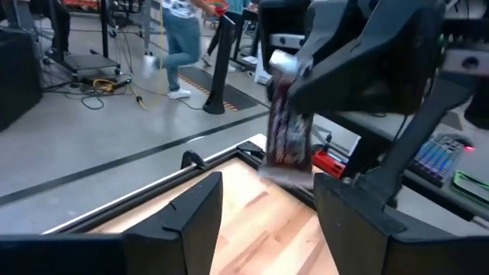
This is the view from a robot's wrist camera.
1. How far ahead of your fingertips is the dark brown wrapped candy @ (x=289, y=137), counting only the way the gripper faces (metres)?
0.014 m
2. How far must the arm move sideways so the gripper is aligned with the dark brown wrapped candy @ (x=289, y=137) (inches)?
0.4 in to the right
